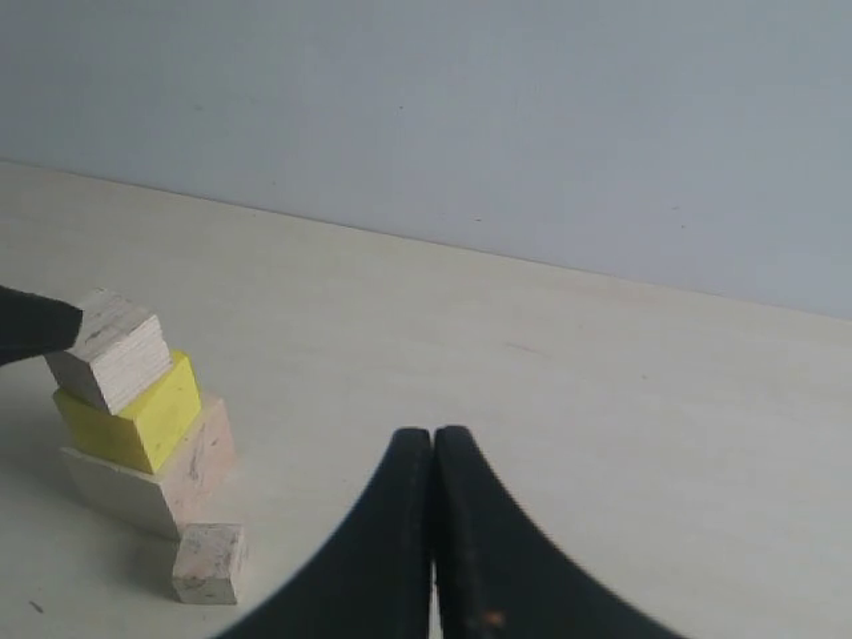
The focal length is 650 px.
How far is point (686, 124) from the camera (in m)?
0.611
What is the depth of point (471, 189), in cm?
71.9
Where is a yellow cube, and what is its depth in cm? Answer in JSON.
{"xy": [137, 438], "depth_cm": 42.0}
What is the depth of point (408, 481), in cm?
9.4
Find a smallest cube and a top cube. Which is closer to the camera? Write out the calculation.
Smallest cube: at (211, 551), depth ~ 44.8 cm
Top cube: at (120, 353), depth ~ 39.3 cm
Depths: 39.3 < 44.8
Closer to the camera: top cube
